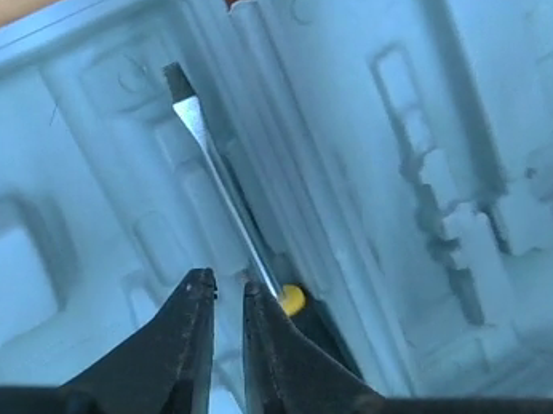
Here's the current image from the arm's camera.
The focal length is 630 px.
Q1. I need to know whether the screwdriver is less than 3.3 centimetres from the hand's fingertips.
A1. No.

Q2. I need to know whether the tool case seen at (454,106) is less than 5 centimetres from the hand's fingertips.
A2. No.

